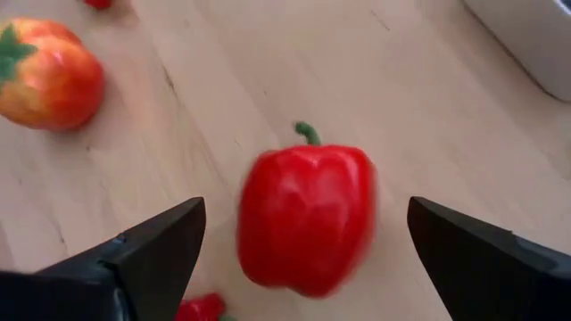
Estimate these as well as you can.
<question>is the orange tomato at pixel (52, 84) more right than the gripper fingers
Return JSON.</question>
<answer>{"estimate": false}</answer>
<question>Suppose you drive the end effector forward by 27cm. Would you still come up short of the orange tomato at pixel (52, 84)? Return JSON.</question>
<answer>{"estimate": false}</answer>
